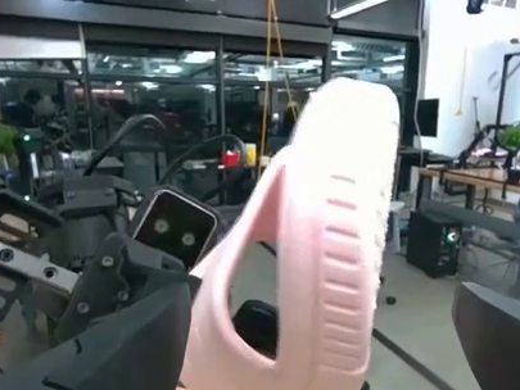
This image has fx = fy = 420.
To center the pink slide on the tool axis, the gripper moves 5 mm left and 22 mm up.
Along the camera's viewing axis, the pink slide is 105 mm out.
